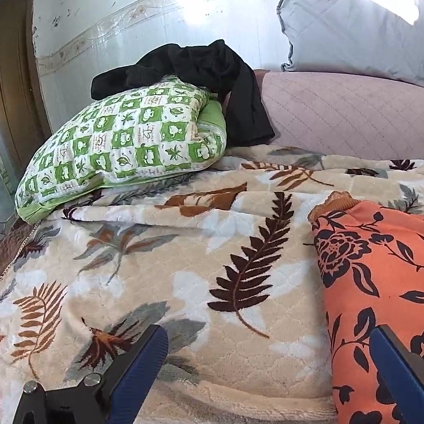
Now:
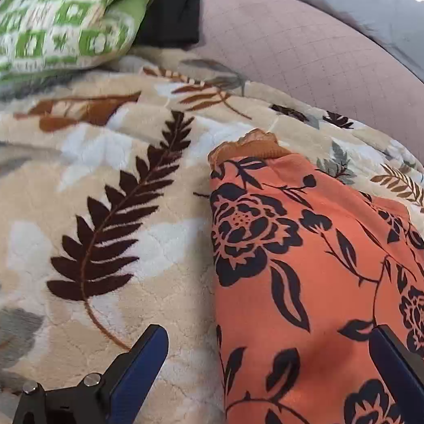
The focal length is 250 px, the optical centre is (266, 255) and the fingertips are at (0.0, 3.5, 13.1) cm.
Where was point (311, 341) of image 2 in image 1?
[380, 302]
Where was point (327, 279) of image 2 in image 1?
[390, 268]
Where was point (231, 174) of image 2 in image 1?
[323, 224]
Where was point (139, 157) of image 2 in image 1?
[261, 226]
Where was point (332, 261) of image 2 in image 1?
[393, 258]
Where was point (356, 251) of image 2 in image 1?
[413, 251]
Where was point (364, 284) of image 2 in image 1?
[421, 269]
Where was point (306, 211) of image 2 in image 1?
[375, 234]
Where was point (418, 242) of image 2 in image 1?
out of view
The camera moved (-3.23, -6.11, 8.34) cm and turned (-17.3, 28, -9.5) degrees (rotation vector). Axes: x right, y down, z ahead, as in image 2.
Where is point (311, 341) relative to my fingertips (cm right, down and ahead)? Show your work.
Match in image 1: (380, 302)
Lens distortion: large, but it has little effect on this depth
Corrected for the turn = (380, 302) rotated by (17.3, -28, 9.5) degrees = (248, 231)
Parallax in y = 231 - 341 = -110 px
Pixels from centre = 231 - 255 = -24 px
Depth = (focal length × move down - pixels from centre × move ahead) / parallax = (250 × (-6.11) - (-24) × 8.34) / (-110) = (-1527.5 - (-200.16)) / (-110) = -1327.34 / (-110) = 12.1 cm
Right of the camera ≈ 2.3 cm
Down from the camera ≈ 4.4 cm
From the fingertips = (right, down, depth) - fingertips = (2.3, 4.4, 12.1) - (0.0, 3.5, 13.1) = (2.3, 0.9, -1.0) cm
If I closed now, would that point be between the fingertips? maybe
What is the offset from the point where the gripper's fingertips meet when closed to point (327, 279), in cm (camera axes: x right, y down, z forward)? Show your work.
Match in image 1: (390, 268)
Lens distortion: large, but it has little effect on this depth
Corrected for the turn = (390, 268) rotated by (17.3, -28, 9.5) degrees = (262, 202)
Parallax in y = 202 - 279 = -77 px
Pixels from centre = 202 - 255 = -53 px
Depth = (focal length × move down - pixels from centre × move ahead) / parallax = (250 × (-6.11) - (-53) × 8.34) / (-77) = (-1527.5 - (-442.02)) / (-77) = -1085.48 / (-77) = 14.1 cm
Right of the camera = (x - centre x) × depth / focal length = (327 - 266) × 14.1 / 250 = 3.4 cm
Down from the camera = (y - centre y) × depth / focal length = (279 - 255) × 14.1 / 250 = 1.4 cm
From the fingertips = (right, down, depth) - fingertips = (3.4, 1.4, 14.1) - (0.0, 3.5, 13.1) = (3.4, -2.1, 1.0) cm
If I closed now, would that point be between the fingertips? no
